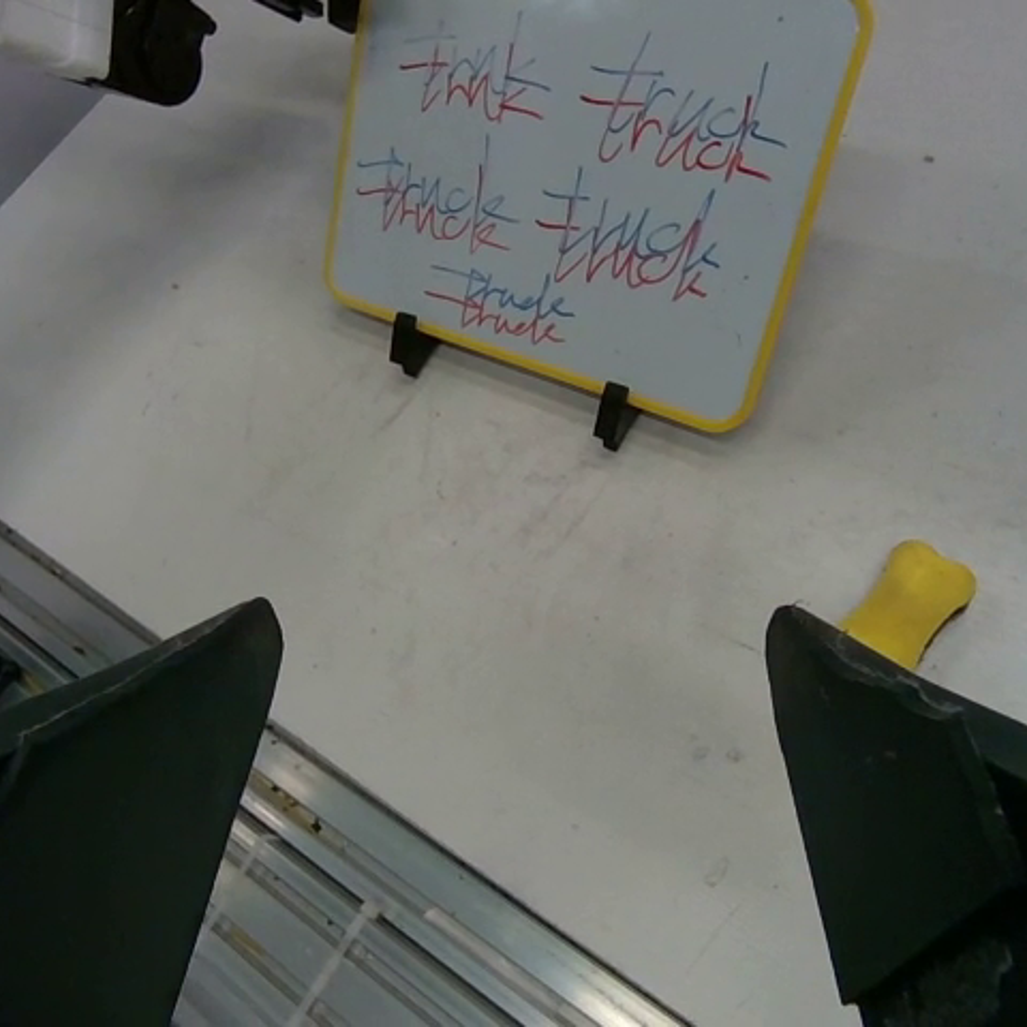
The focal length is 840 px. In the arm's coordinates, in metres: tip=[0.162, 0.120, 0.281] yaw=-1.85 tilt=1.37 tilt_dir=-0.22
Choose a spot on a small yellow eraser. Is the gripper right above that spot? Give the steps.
Small yellow eraser: pixel (921, 589)
Spot straight below the gripper: (691, 824)
Error right in the image ≈ 0.113 m
Error up in the image ≈ 0.097 m
Image right, in the arm's axes = (cos(yaw), sin(yaw)) = (cos(-1.85), sin(-1.85)) = (-0.276, -0.961)
Image up, in the arm's axes = (-sin(yaw), cos(yaw)) = (0.961, -0.276)
Move = error right * image right + error up * image up = 0.113 * (-0.276, -0.961) + 0.097 * (0.961, -0.276) = (0.062, -0.135) m
Goal = tip + move = (0.162, 0.120) + (0.062, -0.135) = (0.224, -0.015) m
Length of the move = sqrt(0.062^2 + (-0.135)^2) = 0.149 m
Lined up (within 0.02 m)? 0.149 >= 0.02, so no
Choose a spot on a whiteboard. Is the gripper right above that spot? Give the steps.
Whiteboard: pixel (583, 180)
Spot straight below the gripper: (691, 824)
Error right in the image ≈ -0.027 m
Error up in the image ≈ 0.313 m
Image right, in the arm's axes = (cos(yaw), sin(yaw)) = (cos(-1.85), sin(-1.85)) = (-0.276, -0.961)
Image up, in the arm's axes = (-sin(yaw), cos(yaw)) = (0.961, -0.276)
Move = error right * image right + error up * image up = -0.027 * (-0.276, -0.961) + 0.313 * (0.961, -0.276) = (0.308, -0.060) m
Goal = tip + move = (0.162, 0.120) + (0.308, -0.060) = (0.470, 0.060) m
Length of the move = sqrt(0.308^2 + (-0.060)^2) = 0.314 m
Lined up (within 0.02 m)? 0.314 >= 0.02, so no
